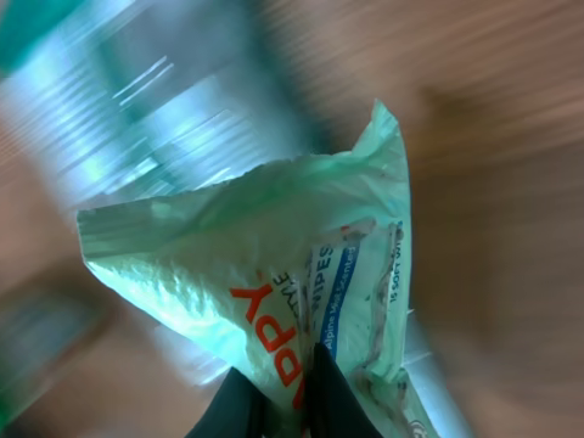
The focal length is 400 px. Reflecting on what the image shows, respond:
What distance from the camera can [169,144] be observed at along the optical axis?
6.37 inches

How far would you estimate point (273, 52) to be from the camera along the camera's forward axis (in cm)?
12.6

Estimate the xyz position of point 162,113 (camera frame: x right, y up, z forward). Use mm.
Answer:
(-52, 42, 156)

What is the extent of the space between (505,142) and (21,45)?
199 millimetres

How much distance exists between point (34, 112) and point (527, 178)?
0.21 meters

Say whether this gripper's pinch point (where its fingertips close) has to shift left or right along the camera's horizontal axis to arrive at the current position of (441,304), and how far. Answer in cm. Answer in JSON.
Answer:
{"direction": "right", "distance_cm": 5.5}

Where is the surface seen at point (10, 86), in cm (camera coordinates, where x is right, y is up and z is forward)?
(-13.8, 6.5, 18.9)

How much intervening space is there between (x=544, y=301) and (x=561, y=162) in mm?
46

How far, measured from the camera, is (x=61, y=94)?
0.578ft

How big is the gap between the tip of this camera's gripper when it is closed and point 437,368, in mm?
87

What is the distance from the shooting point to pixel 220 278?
69 millimetres

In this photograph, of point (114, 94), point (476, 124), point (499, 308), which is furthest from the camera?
point (114, 94)

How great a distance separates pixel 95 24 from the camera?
5.91 inches

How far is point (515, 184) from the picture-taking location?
11.3 cm

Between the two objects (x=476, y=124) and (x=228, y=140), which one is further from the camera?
(x=228, y=140)

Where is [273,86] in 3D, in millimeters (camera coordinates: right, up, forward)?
(-6, 44, 131)

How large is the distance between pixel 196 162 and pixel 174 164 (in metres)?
0.01

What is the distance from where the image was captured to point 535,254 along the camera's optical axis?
0.391ft

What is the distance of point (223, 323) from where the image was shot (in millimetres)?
67

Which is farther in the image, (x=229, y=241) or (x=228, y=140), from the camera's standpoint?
(x=228, y=140)

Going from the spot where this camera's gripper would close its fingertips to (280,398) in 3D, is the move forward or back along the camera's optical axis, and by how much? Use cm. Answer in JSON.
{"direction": "back", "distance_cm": 2.5}

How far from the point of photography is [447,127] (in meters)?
0.11

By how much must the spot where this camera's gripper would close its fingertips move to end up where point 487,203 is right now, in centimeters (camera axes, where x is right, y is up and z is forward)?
(6.0, 3.9, 2.4)

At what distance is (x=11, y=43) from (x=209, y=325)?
0.18m

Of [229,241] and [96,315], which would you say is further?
[96,315]

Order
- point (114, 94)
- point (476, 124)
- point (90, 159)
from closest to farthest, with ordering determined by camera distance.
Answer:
1. point (476, 124)
2. point (114, 94)
3. point (90, 159)

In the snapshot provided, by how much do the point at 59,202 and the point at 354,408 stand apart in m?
0.21
